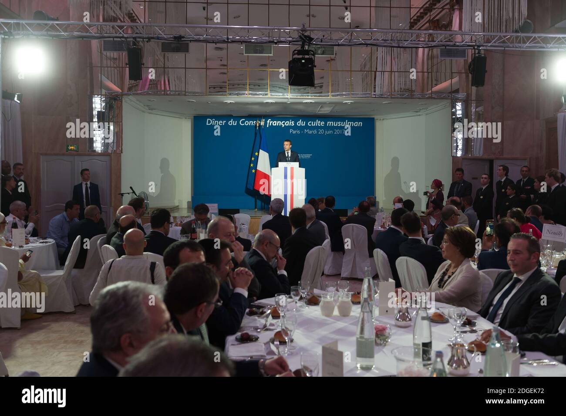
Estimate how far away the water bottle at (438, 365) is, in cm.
185.7
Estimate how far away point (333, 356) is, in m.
2.066
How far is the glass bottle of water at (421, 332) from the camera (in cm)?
235.7
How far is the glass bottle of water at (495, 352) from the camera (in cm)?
197.3
